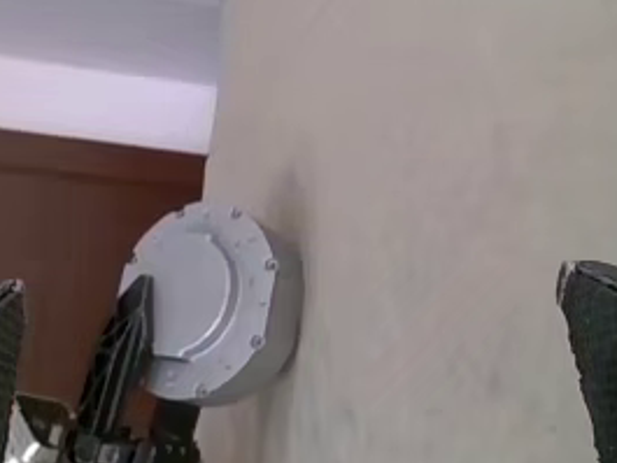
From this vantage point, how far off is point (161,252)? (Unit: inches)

roughly 16.9 inches

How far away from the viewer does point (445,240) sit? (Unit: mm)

roughly 280 millimeters

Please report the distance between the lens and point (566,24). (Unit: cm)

roughly 22.4 centimeters

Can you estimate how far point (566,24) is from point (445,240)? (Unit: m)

roughly 0.079 meters

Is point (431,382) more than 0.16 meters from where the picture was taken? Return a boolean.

true

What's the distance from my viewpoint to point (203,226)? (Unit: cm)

roughly 42.4 centimeters

